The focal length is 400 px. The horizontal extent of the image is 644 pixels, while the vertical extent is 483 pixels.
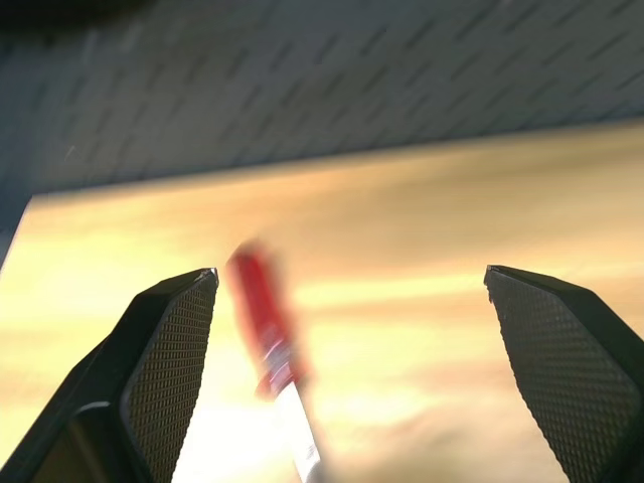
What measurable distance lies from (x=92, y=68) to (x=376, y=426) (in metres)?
0.241

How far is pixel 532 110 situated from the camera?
0.232m

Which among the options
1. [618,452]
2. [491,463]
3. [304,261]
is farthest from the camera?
[304,261]

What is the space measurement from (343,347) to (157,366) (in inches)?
6.18

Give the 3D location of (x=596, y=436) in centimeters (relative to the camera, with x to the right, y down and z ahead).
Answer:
(4.5, 3.2, 6.4)

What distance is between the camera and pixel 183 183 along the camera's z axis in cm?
29.3

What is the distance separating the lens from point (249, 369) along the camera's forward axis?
8.61 inches

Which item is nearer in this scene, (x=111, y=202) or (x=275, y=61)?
(x=275, y=61)

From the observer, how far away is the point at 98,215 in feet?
0.979

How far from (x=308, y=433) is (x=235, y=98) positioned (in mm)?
188

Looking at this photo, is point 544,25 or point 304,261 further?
point 304,261

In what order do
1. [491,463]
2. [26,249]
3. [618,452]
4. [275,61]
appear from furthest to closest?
[26,249], [275,61], [491,463], [618,452]

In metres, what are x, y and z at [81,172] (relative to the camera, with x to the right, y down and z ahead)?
(-0.183, -0.054, 0.298)

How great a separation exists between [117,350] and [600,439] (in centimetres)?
8.0

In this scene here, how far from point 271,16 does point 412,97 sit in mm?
89

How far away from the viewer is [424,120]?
242mm

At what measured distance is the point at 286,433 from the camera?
0.201 metres

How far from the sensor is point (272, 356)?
219mm

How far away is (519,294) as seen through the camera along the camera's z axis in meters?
0.089

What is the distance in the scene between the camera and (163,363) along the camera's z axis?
0.229 feet

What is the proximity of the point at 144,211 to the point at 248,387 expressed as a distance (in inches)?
6.12

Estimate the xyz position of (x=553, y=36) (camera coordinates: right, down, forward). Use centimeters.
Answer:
(11.2, -10.0, 18.9)
